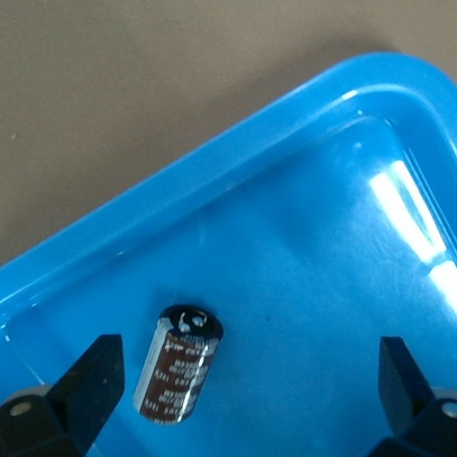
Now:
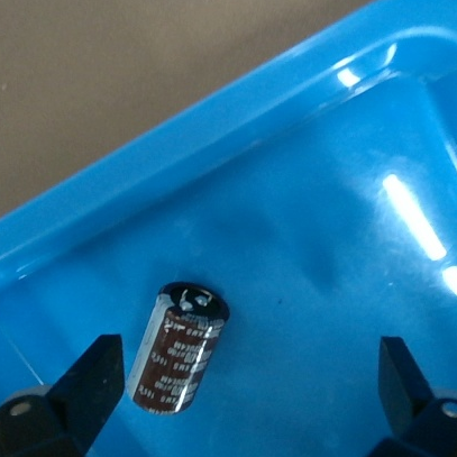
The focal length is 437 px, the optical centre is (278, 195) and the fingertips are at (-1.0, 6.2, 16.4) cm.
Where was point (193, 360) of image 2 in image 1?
[192, 375]
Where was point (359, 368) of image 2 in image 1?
[344, 376]
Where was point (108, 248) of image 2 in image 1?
[112, 276]
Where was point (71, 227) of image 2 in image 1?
[80, 262]
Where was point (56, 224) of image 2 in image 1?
[68, 259]
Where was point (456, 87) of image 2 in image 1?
[415, 130]
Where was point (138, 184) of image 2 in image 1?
[139, 224]
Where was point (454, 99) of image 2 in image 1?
[415, 139]
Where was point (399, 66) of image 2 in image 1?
[367, 111]
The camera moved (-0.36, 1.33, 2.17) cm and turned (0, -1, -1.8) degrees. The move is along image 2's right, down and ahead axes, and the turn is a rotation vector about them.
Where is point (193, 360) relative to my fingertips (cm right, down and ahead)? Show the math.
In image 1: (192, 375)
Lens distortion: small
Without the rotation = (192, 375) rotated by (0, 1, 1.8) degrees = (194, 372)
Shift in y = 372 - 360 = 12 px
Pixels from centre = 372 - 195 = 177 px
Depth = (focal length * move down - pixels from centre * move ahead) / shift = (437 * 1.33 - 177 * 2.17) / 12 = (581.21 - 384.09) / 12 = 197.12 / 12 = 16.4 cm
Right of the camera = (x - centre x) * depth / focal length = (193 - 278) * 16.4 / 437 = -3.2 cm
Down from the camera = (y - centre y) * depth / focal length = (360 - 195) * 16.4 / 437 = 6.2 cm
From the fingertips = (right, down, depth) - fingertips = (-3.2, 6.2, 16.4) - (-1.0, 6.2, 16.4) = (-2.2, 0.0, 0.0) cm
Between the fingers? maybe
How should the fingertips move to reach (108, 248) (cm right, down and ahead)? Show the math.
In image 1: (112, 276)
Lens distortion: small
Without the rotation = (112, 276) rotated by (0, 1, 1.8) degrees = (118, 270)
Shift in y = 270 - 248 = 22 px
Pixels from centre = 270 - 195 = 75 px
Depth = (focal length * move down - pixels from centre * move ahead) / shift = (437 * 1.33 - 75 * 2.17) / 22 = (581.21 - 162.75) / 22 = 418.46 / 22 = 19.0 cm
Right of the camera = (x - centre x) * depth / focal length = (108 - 278) * 19.0 / 437 = -7.4 cm
Down from the camera = (y - centre y) * depth / focal length = (248 - 195) * 19.0 / 437 = 2.3 cm
From the fingertips = (right, down, depth) - fingertips = (-7.4, 2.3, 19.0) - (-1.0, 6.2, 16.4) = (-6.4, -3.9, 2.6) cm
Between the fingers? no
